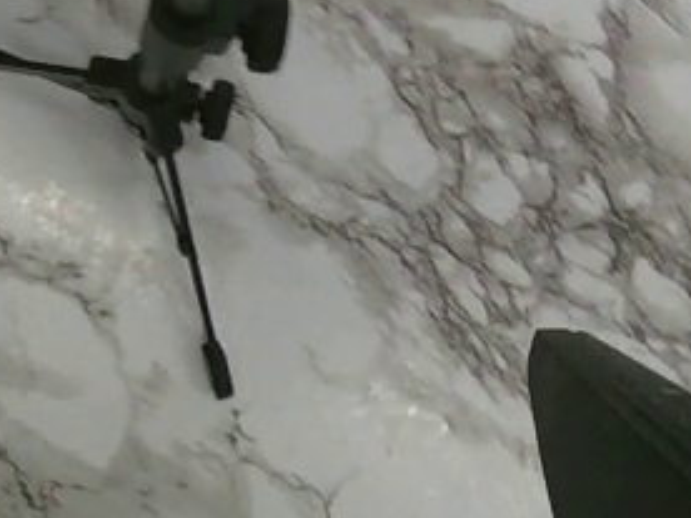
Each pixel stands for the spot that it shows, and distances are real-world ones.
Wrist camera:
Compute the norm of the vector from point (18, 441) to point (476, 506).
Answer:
19.0 centimetres
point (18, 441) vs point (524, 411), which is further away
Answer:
point (524, 411)
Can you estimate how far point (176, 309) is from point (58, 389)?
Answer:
5.5 centimetres
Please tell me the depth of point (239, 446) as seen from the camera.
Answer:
39.4 centimetres
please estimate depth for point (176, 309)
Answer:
39.0 centimetres
